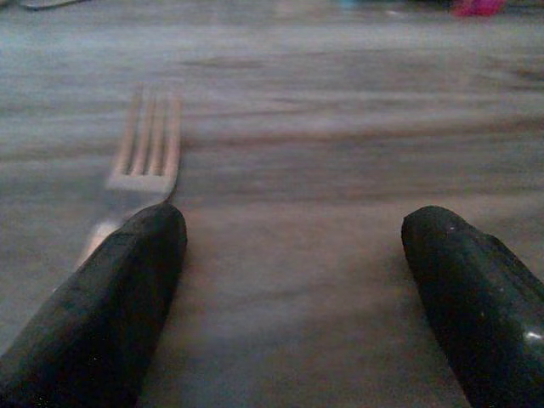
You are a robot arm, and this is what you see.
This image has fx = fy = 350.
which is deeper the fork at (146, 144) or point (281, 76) point (281, 76)
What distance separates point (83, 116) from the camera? ~143 mm
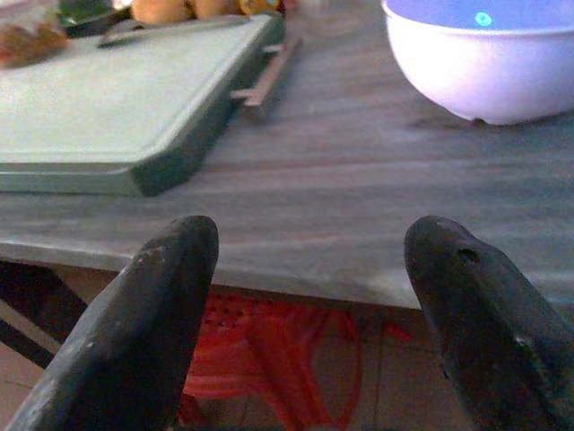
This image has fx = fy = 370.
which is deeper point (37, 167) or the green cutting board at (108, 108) the green cutting board at (108, 108)
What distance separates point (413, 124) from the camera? ~225 mm
